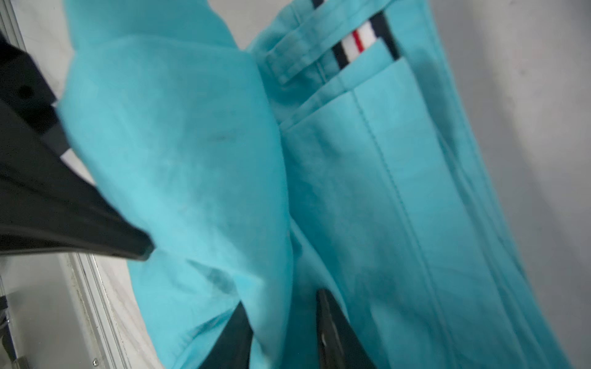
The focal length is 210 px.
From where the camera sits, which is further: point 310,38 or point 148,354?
point 148,354

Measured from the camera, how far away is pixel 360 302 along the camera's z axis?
0.343ft

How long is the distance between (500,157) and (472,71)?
3.3cm

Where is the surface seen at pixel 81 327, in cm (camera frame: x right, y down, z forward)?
(-29.8, 19.1, 29.6)

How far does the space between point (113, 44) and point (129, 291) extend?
0.267m

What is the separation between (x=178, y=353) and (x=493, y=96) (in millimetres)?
192

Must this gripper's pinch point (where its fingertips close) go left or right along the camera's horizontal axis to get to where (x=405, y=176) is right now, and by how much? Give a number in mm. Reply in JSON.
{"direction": "right", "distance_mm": 44}

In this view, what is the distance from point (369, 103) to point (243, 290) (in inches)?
3.03

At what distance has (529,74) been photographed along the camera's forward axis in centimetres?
7.7

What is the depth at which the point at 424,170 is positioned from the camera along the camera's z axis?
7.8 centimetres

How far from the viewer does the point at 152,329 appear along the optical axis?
0.122 metres

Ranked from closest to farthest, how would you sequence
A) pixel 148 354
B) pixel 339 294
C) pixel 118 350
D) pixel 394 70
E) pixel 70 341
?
pixel 394 70, pixel 339 294, pixel 148 354, pixel 118 350, pixel 70 341

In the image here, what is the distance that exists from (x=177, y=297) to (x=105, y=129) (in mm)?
89

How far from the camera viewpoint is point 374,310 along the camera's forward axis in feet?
0.336

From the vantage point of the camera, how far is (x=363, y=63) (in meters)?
0.075

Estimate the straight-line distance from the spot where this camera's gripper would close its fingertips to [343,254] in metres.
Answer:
0.034

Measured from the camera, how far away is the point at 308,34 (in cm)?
8.3

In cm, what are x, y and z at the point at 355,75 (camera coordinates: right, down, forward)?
(2.4, -3.8, 7.7)

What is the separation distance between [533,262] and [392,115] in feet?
0.263

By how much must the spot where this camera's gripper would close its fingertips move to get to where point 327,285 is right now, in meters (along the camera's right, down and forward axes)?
(0.017, -0.007, 0.002)

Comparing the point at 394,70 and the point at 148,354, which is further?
the point at 148,354

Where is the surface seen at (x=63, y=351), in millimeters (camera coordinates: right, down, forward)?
(-368, 254, 336)

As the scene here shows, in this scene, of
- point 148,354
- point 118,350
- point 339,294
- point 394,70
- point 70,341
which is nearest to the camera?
point 394,70

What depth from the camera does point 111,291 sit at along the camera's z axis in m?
0.248

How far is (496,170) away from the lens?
0.082 metres

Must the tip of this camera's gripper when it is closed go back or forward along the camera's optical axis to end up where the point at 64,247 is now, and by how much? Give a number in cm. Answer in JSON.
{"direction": "back", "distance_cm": 2.6}

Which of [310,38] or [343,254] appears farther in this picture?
[343,254]
